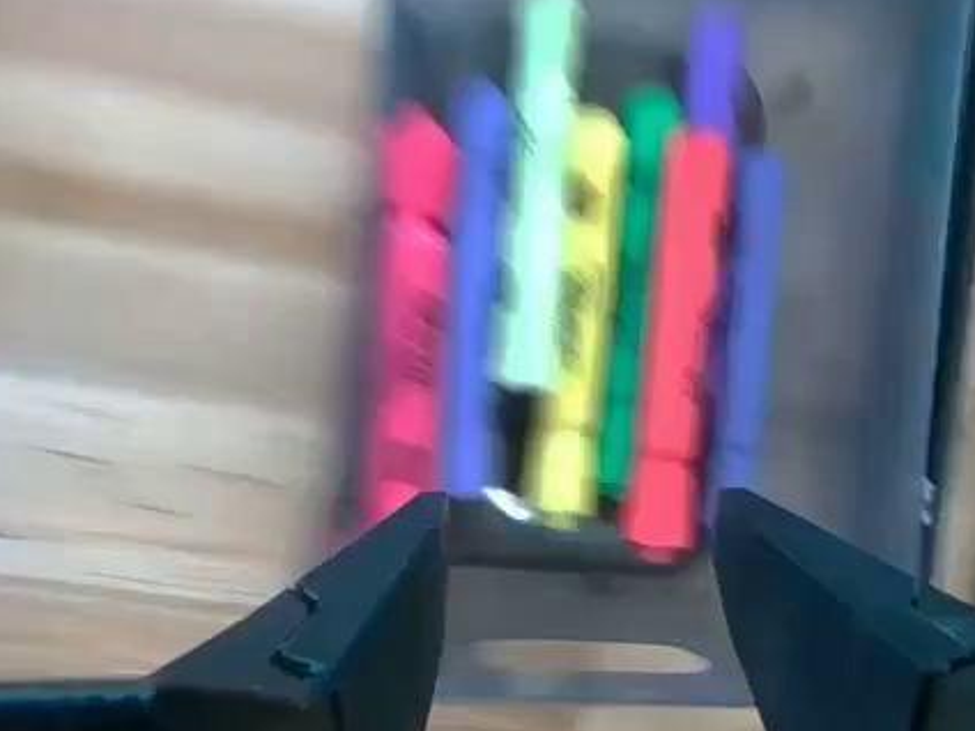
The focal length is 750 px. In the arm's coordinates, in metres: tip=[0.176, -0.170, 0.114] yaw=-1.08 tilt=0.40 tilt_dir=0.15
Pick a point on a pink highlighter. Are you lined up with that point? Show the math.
Pink highlighter: at (401, 472)
Spot straight below the gripper: (505, 461)
Gap right in the picture: about -0.029 m
Gap up in the picture: about -0.004 m
Picture right, in the arm's axes = (cos(yaw), sin(yaw)) = (cos(-1.08), sin(-1.08)) = (0.471, -0.882)
Picture up, in the arm's axes = (-sin(yaw), cos(yaw)) = (0.882, 0.471)
Move = gap right * picture right + gap up * picture up = -0.029 * (0.471, -0.882) + (-0.004) * (0.882, 0.471) = (-0.017, 0.024) m
Goal = tip + move = (0.176, -0.170) + (-0.017, 0.024) = (0.159, -0.146) m
Distance to move = sqrt((-0.017)^2 + 0.024^2) = 0.029 m
Lined up (within 0.02 m)? 0.029 >= 0.02, so no
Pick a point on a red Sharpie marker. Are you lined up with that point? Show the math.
Red Sharpie marker: at (661, 509)
Spot straight below the gripper: (505, 461)
Gap right in the picture: about 0.042 m
Gap up in the picture: about -0.013 m
Picture right, in the arm's axes = (cos(yaw), sin(yaw)) = (cos(-1.08), sin(-1.08)) = (0.471, -0.882)
Picture up, in the arm's axes = (-sin(yaw), cos(yaw)) = (0.882, 0.471)
Move = gap right * picture right + gap up * picture up = 0.042 * (0.471, -0.882) + (-0.013) * (0.882, 0.471) = (0.008, -0.043) m
Goal = tip + move = (0.176, -0.170) + (0.008, -0.043) = (0.184, -0.213) m
Distance to move = sqrt(0.008^2 + (-0.043)^2) = 0.044 m
Lined up (within 0.02 m)? 0.044 >= 0.02, so no
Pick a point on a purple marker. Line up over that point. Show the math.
Purple marker: at (484, 106)
Spot straight below the gripper: (505, 461)
Gap right in the picture: about -0.006 m
Gap up in the picture: about 0.101 m
Picture right, in the arm's axes = (cos(yaw), sin(yaw)) = (cos(-1.08), sin(-1.08)) = (0.471, -0.882)
Picture up, in the arm's axes = (-sin(yaw), cos(yaw)) = (0.882, 0.471)
Move = gap right * picture right + gap up * picture up = -0.006 * (0.471, -0.882) + 0.101 * (0.882, 0.471) = (0.086, 0.053) m
Goal = tip + move = (0.176, -0.170) + (0.086, 0.053) = (0.262, -0.117) m
Distance to move = sqrt(0.086^2 + 0.053^2) = 0.101 m
Lined up to begin with (within 0.02 m)? 0.101 >= 0.02, so no
